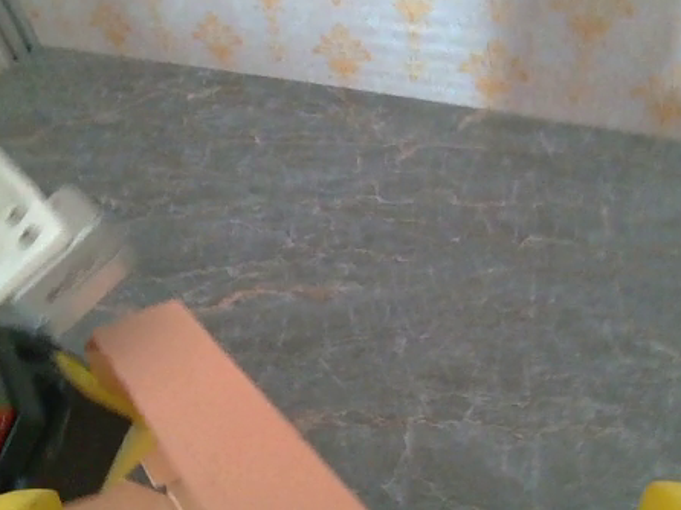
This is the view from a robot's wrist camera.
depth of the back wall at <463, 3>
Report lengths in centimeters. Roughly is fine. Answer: 49 cm.
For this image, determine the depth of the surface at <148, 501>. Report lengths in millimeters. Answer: 305 mm.
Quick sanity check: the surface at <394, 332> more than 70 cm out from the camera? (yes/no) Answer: No.
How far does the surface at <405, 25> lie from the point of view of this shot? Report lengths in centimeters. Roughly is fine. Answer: 53 cm.
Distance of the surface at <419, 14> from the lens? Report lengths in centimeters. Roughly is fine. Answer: 52 cm.
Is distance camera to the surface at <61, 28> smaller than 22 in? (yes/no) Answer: No.
